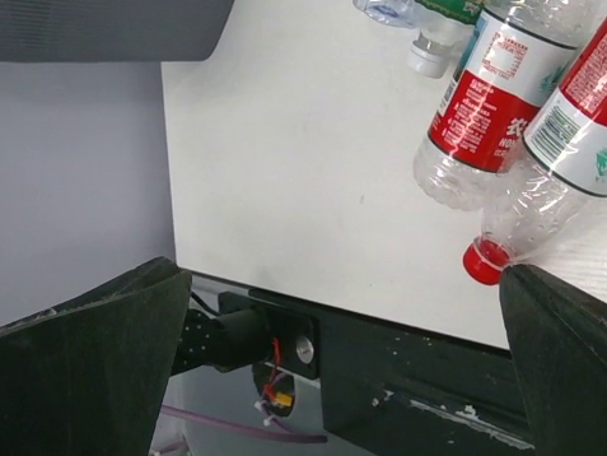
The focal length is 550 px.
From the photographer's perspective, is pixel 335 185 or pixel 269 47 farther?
pixel 269 47

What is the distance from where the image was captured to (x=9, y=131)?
75.2cm

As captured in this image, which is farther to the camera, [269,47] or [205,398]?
[205,398]

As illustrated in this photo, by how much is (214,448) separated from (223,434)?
0.043 m

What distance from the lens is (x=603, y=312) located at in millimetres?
99

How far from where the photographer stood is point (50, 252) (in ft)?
2.626

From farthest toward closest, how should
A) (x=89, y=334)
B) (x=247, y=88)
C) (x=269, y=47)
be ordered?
(x=247, y=88), (x=269, y=47), (x=89, y=334)

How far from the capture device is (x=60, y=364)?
9.1 centimetres

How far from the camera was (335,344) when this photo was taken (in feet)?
1.880

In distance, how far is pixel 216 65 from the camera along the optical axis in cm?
69.4

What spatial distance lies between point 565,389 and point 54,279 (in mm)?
812

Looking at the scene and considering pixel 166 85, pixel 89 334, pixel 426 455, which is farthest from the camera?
pixel 166 85

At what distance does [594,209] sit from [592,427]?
29.1 cm

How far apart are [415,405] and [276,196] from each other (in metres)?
0.270

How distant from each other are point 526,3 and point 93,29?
44.7cm

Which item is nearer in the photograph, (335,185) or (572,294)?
(572,294)

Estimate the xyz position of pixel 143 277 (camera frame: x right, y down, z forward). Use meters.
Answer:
(-0.036, 0.011, 0.129)

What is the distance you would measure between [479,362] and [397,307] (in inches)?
3.61

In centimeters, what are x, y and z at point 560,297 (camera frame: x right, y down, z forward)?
(5.3, 1.4, 10.9)

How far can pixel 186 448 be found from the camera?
91.6cm

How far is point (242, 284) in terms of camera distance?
28.16 inches

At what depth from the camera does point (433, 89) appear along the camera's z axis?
431 mm

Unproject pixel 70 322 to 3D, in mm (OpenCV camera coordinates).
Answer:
(-40, 16, 100)
